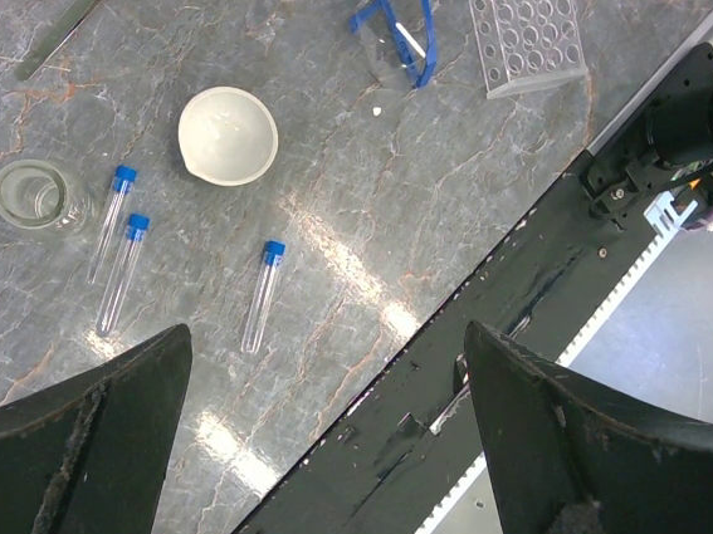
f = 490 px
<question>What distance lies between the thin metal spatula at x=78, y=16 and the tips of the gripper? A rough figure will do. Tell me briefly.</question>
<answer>Straight-line range from the fingertips to the thin metal spatula at x=78, y=16: 302 mm.</answer>
